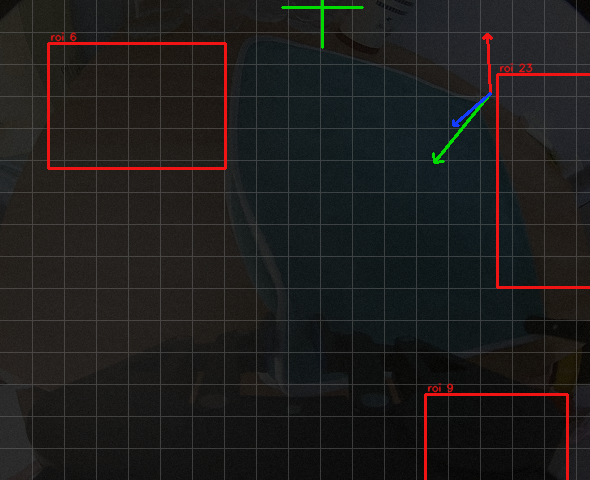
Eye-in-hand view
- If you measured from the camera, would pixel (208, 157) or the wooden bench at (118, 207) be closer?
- Going with the wooden bench at (118, 207).
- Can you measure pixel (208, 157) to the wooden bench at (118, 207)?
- Roughly 66 millimeters.
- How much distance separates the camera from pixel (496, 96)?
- Maybe 348 millimeters.
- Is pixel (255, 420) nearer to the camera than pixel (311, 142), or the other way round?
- Pixel (255, 420) is in front.
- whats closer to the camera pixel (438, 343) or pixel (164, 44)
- It looks like pixel (438, 343) is nearer.
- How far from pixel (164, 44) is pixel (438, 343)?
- Around 352 millimeters.
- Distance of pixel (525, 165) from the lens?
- Depth: 280 millimeters.
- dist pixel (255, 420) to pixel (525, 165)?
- approx 438 millimeters
